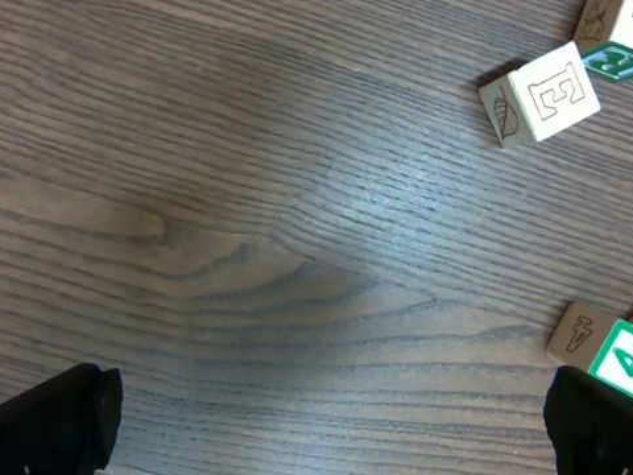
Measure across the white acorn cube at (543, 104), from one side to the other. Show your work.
Actual size: about 3.0 cm
Edge pixels: (524, 66), (557, 132)
Size in the image = sqrt((557 - 524)^2 + (132 - 66)^2) = 74 px
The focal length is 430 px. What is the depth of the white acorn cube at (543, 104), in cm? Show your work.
Depth = focal length * actual size / size in the image = 430 * 3.0 / 74 = 17.4 cm
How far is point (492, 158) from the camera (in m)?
0.20
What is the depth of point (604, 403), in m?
0.07
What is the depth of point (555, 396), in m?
0.09
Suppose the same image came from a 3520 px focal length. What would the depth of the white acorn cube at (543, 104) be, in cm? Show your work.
Depth = focal length * actual size / size in the image = 3520 * 3.0 / 74 = 142.7 cm
